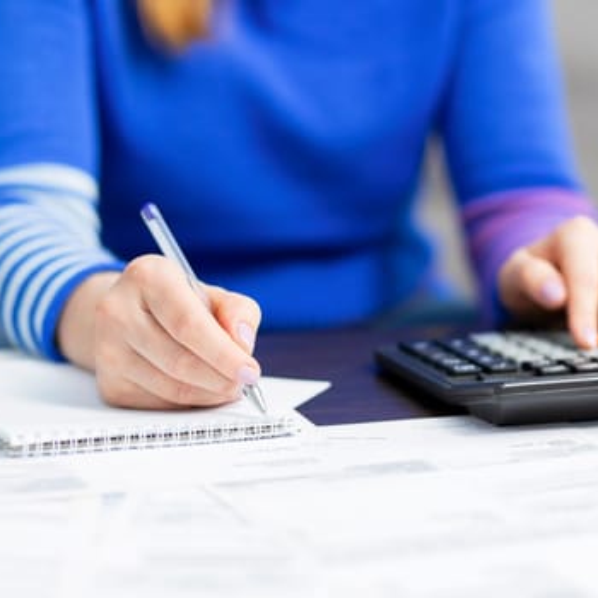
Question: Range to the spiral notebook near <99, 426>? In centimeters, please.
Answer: 93.3 cm

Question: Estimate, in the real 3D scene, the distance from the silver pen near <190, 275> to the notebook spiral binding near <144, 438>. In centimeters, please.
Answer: 9.7 cm

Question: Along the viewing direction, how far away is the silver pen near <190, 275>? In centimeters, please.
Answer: 98.9 cm

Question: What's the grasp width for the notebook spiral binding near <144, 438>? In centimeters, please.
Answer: 0.9 cm

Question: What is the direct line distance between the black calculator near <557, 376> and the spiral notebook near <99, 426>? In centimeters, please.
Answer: 21.8 cm

